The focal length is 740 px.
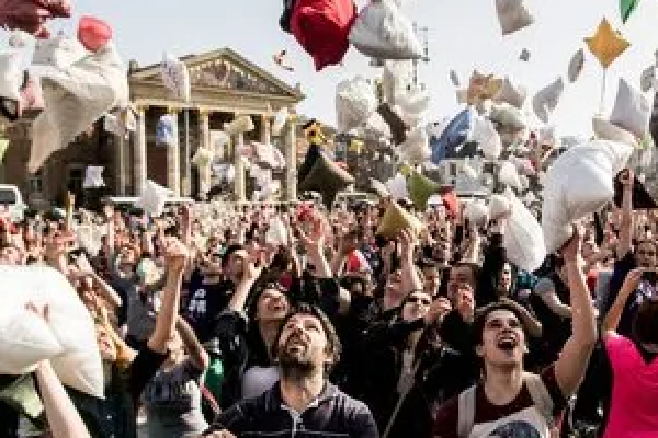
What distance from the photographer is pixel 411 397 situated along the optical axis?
11.7ft

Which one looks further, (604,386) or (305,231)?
(305,231)

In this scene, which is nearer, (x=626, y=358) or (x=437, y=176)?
(x=626, y=358)

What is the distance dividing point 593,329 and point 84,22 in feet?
24.4

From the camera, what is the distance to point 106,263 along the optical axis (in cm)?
1081

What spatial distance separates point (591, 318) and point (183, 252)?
187 cm

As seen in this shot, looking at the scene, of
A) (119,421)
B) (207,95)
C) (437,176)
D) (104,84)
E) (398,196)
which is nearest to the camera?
(119,421)

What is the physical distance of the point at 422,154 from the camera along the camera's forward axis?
36.7ft

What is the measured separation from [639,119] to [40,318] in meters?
7.28

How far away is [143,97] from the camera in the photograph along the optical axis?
48620 millimetres

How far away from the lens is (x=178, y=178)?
166 ft

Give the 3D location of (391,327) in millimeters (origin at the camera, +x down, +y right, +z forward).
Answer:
(590, 344, 4008)

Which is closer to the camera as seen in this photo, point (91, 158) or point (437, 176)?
point (437, 176)

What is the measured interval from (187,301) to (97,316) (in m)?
3.48

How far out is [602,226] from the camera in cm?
900

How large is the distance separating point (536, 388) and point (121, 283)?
578cm

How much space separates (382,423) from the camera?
12.2 feet

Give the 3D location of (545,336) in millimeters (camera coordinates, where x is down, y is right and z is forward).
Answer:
(818, 1499, 4957)

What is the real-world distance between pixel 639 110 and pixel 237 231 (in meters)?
8.29

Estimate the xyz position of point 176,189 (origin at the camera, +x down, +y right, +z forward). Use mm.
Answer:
(-1863, -9562, 50933)

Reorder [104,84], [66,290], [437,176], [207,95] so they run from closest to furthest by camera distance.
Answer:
[66,290] < [104,84] < [437,176] < [207,95]

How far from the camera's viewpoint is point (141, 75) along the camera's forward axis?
154 ft

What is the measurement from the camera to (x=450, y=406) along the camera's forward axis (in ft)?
9.01
